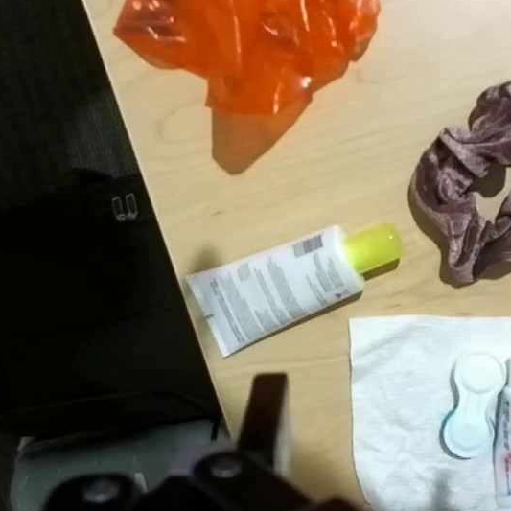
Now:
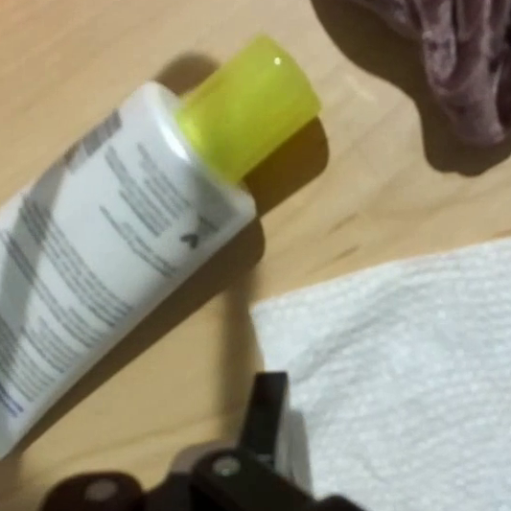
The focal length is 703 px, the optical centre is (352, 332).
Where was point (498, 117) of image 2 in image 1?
[472, 275]
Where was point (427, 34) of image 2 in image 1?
[452, 245]
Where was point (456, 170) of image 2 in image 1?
[450, 284]
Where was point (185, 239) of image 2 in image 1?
[336, 295]
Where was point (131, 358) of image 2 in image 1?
[292, 326]
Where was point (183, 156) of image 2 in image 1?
[345, 264]
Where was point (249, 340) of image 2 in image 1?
[347, 332]
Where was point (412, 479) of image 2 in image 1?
[400, 402]
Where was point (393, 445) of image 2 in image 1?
[395, 387]
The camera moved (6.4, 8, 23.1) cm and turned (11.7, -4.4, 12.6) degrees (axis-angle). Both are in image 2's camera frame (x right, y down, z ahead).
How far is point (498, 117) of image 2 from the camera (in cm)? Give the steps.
In image 1: (472, 275)
Lens distortion: small
With the camera's turn undone = (472, 275) rotated by (-11.7, 4.4, -12.6) degrees = (528, 387)
Parallax in y = 387 - 117 = 270 px
Pixels from centre = 387 - 332 = 55 px
Depth = (focal length * move down - pixels from centre * move ahead) / parallax = (703 * 8 - 55 * 23.1) / 270 = (5624 - 1270.5) / 270 = 4353.5 / 270 = 16.1 cm
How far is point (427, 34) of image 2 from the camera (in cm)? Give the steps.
In image 1: (452, 245)
Lens distortion: small
With the camera's turn undone = (452, 245) rotated by (-11.7, 4.4, -12.6) degrees = (501, 362)
Parallax in y = 362 - 34 = 328 px
Pixels from centre = 362 - 332 = 30 px
Depth = (focal length * move down - pixels from centre * move ahead) / parallax = (703 * 8 - 30 * 23.1) / 328 = (5624 - 693) / 328 = 4931 / 328 = 15.0 cm
